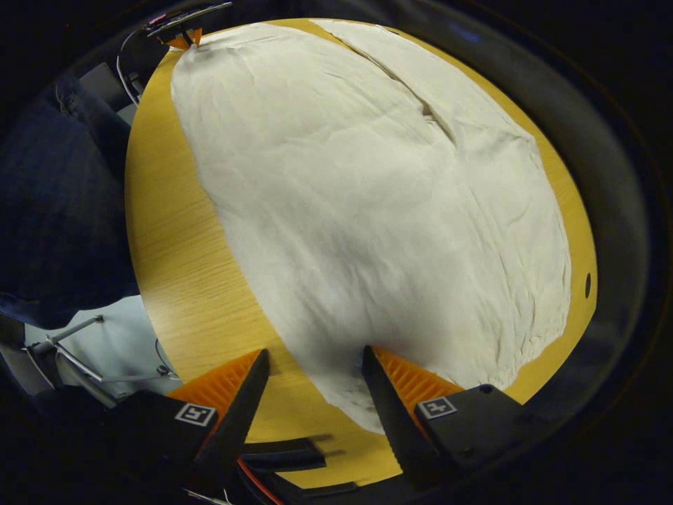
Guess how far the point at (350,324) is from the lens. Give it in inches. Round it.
The point at (350,324) sits about 6 in away.
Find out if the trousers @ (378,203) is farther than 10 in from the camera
No
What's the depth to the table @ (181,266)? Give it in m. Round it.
0.16 m or so.
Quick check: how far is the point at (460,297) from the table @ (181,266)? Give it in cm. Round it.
They're about 24 cm apart.
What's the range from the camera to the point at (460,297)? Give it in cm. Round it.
Looks like 17 cm.
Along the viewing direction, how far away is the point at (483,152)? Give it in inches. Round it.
Looks like 7 in.
